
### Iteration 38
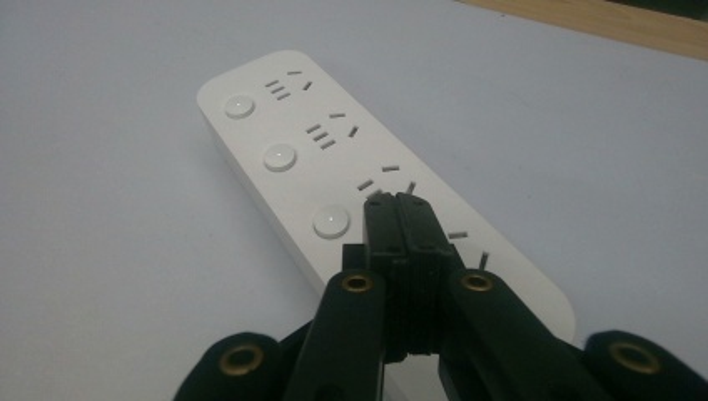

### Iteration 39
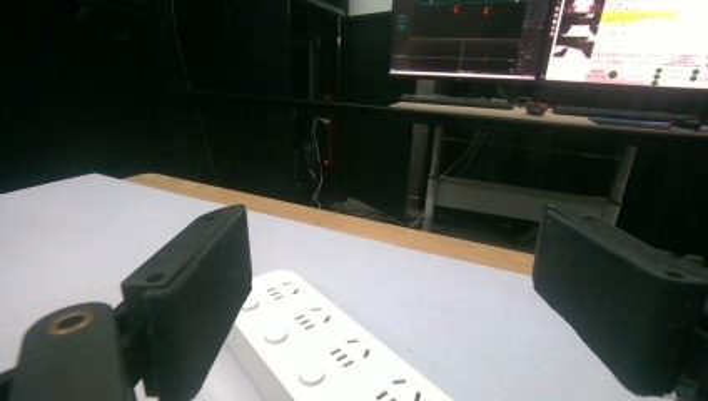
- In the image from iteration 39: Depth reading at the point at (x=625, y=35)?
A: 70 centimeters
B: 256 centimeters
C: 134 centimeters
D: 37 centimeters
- C
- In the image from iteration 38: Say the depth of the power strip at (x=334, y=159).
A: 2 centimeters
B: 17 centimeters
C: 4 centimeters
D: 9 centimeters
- B
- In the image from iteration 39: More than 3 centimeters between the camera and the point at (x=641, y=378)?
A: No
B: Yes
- B
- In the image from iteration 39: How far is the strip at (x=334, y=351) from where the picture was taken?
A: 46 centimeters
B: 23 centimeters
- B
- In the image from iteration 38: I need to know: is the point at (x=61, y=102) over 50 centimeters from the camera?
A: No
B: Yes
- A
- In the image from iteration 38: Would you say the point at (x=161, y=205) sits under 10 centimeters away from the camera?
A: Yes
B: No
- B
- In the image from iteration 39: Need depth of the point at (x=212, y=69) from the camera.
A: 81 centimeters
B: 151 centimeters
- B
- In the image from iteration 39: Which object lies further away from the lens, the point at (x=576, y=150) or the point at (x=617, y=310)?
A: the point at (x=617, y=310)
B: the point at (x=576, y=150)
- B
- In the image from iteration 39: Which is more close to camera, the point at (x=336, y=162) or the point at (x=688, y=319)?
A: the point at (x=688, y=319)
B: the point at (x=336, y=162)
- A
